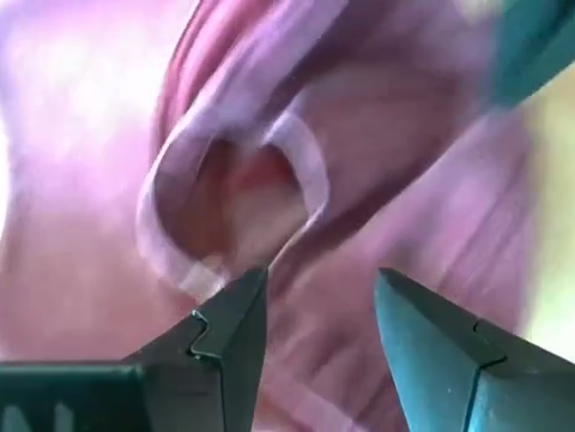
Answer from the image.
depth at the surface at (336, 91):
14.1 centimetres
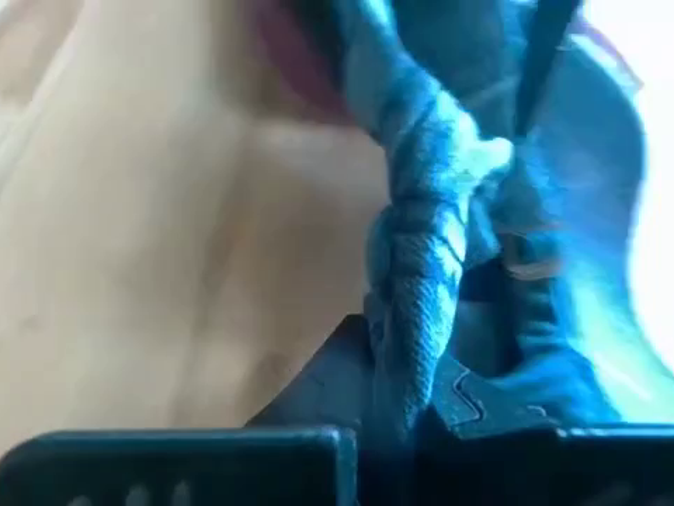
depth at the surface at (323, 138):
22.1 centimetres
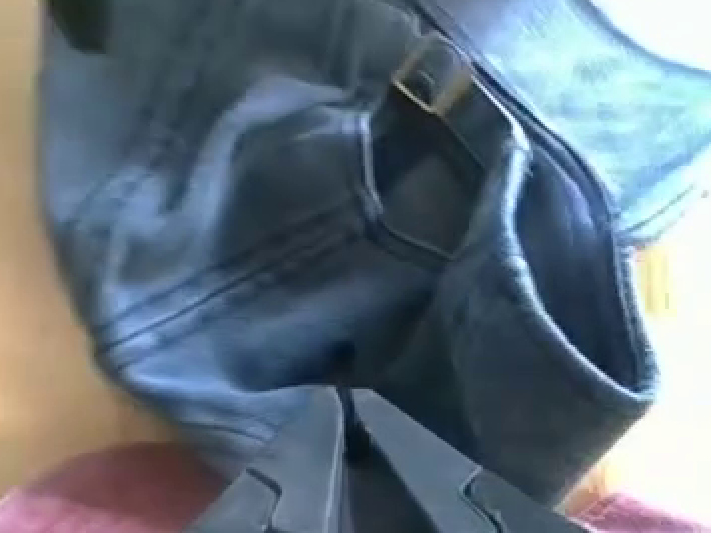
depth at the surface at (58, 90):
18.2 centimetres
